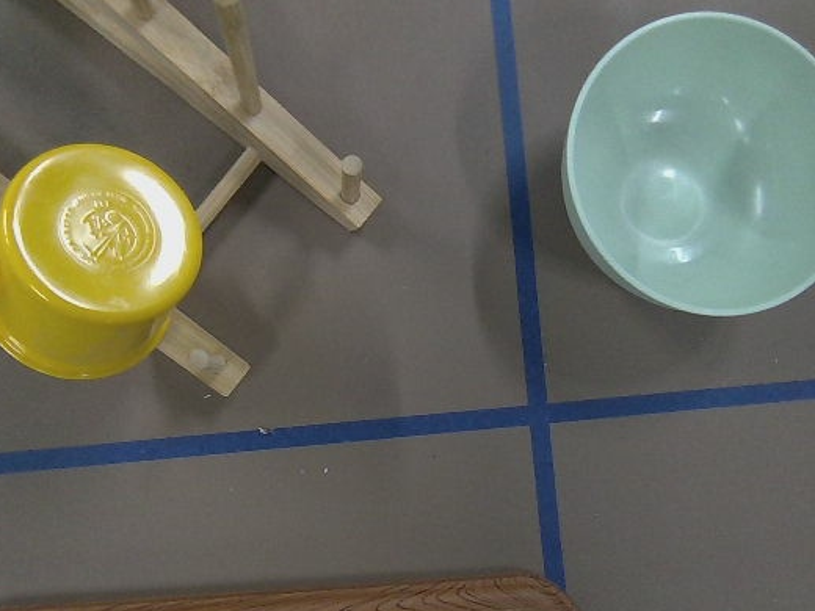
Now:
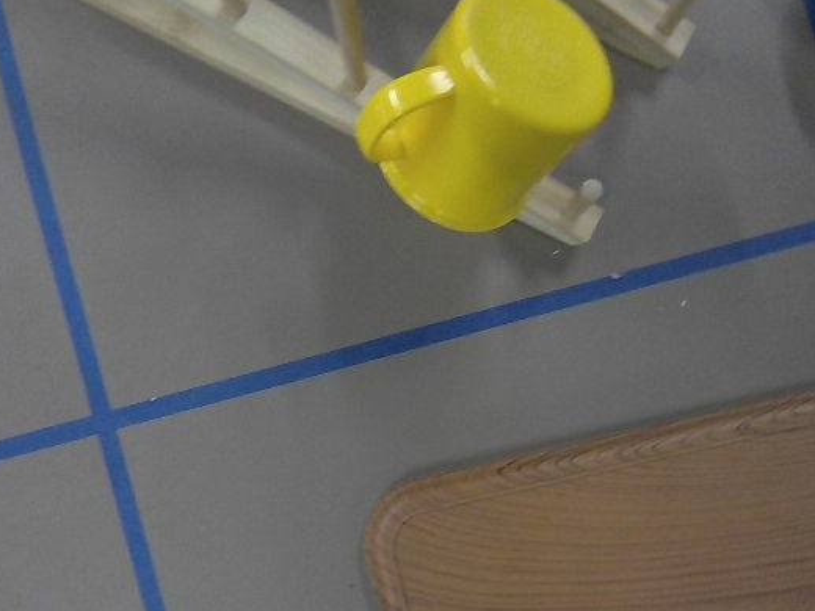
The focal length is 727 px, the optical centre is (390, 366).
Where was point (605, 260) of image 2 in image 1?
[257, 413]
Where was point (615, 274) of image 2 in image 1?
[264, 429]
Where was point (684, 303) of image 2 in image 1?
[327, 470]
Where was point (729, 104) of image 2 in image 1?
[413, 279]
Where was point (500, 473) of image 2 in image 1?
out of view
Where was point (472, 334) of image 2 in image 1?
[103, 464]
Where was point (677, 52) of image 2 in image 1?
[359, 221]
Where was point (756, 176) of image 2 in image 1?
[425, 356]
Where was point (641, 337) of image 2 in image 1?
[277, 498]
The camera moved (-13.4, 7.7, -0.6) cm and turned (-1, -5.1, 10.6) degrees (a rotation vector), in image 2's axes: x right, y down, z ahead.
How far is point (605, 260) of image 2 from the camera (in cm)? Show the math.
Match in image 1: (257, 413)
Lens distortion: small
Corrected for the turn = (257, 413) rotated by (1, 5.1, -10.6) degrees = (332, 417)
Shift in x = 332 − 605 = -273 px
Pixels from centre = 332 − 390 = -58 px
Depth = (focal length × move right − pixels from centre × move ahead) / shift = (727 × (-13.4) − (-58) × (-0.6)) / (-273) = (-9741.8 − 34.8) / (-273) = -9776.6 / (-273) = 35.8 cm
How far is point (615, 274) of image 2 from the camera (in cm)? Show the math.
Match in image 1: (264, 429)
Lens distortion: small
Corrected for the turn = (264, 429) rotated by (1, 5.1, -10.6) degrees = (342, 432)
Shift in x = 342 − 615 = -273 px
Pixels from centre = 342 − 390 = -48 px
Depth = (focal length × move right − pixels from centre × move ahead) / shift = (727 × (-13.4) − (-48) × (-0.6)) / (-273) = (-9741.8 − 28.8) / (-273) = -9770.6 / (-273) = 35.8 cm
